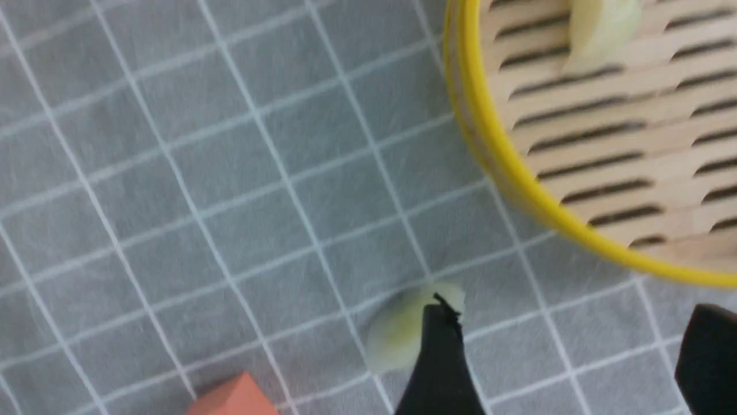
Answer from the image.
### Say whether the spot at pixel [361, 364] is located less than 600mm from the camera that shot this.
Yep.

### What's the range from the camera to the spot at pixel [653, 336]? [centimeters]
Around 27cm.

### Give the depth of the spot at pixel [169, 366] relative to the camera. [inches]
Around 11in.

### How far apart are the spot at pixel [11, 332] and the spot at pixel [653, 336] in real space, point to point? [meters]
Around 0.34m.

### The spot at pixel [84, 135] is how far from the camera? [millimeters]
Around 266mm.

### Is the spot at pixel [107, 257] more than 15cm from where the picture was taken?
Yep.

